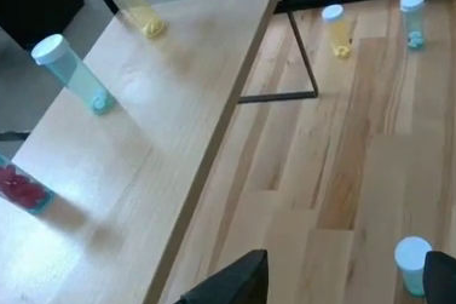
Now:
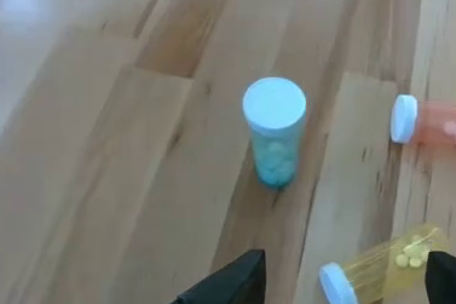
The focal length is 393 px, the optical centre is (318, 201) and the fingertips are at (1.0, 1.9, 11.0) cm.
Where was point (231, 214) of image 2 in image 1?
out of view
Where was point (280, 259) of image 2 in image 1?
out of view
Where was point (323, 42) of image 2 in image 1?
[433, 187]
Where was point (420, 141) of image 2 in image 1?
out of view
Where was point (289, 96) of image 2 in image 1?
[419, 247]
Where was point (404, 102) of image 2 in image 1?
out of view
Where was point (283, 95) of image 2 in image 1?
[416, 248]
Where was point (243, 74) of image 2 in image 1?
[385, 222]
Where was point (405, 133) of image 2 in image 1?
out of view
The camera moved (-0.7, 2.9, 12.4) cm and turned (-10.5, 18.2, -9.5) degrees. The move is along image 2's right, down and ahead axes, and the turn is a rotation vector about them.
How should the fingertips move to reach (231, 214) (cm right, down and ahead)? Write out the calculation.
In image 1: out of view, so can't triangulate
Estimated depth: about 20.9 cm
Right of the camera = (x - centre x) * depth / focal length = (231 - 318) * 20.9 / 393 = -4.6 cm
Down from the camera = (y - centre y) * depth / focal length = (214 - 201) * 20.9 / 393 = 0.7 cm
From the fingertips = (right, down, depth) - fingertips = (-4.6, 0.7, 20.9) - (1.0, 1.9, 11.0) = (-5.6, -1.2, 9.9) cm
Would the fingertips close on that exact spot? no
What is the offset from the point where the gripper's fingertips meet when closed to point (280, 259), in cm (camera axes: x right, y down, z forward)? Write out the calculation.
In image 1: out of view, so can't triangulate
Estimated depth: about 20.2 cm
Right of the camera = (x - centre x) * depth / focal length = (280 - 318) * 20.2 / 393 = -2.0 cm
Down from the camera = (y - centre y) * depth / focal length = (259 - 201) * 20.2 / 393 = 3.0 cm
From the fingertips = (right, down, depth) - fingertips = (-2.0, 3.0, 20.2) - (1.0, 1.9, 11.0) = (-3.0, 1.1, 9.2) cm
Would the fingertips close on that exact spot? no
